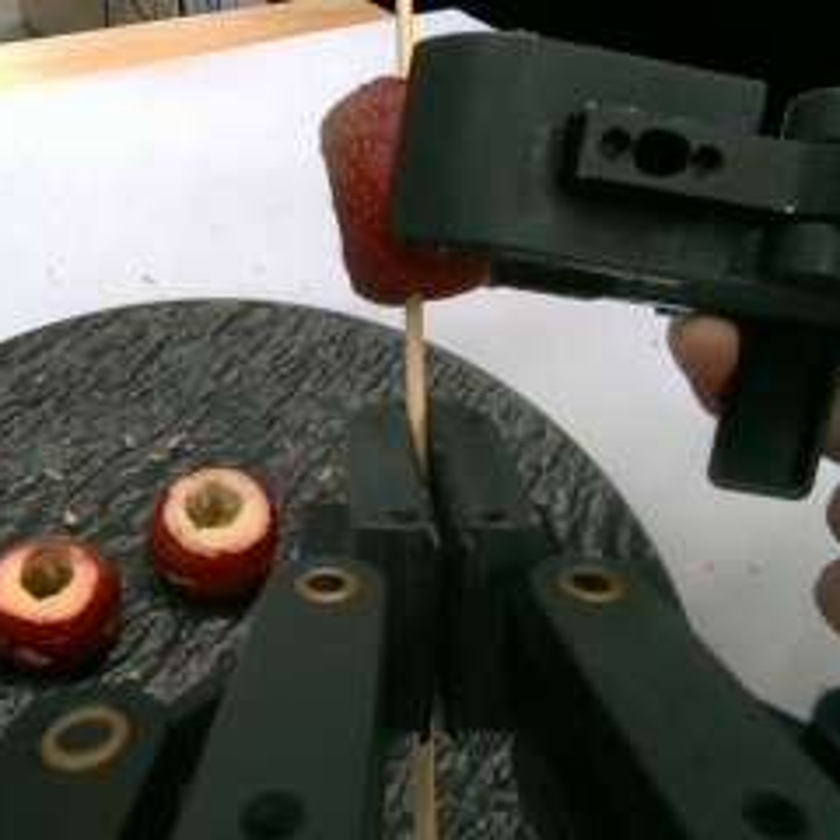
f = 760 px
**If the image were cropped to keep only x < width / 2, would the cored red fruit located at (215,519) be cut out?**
no

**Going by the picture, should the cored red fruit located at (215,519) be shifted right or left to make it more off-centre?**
left

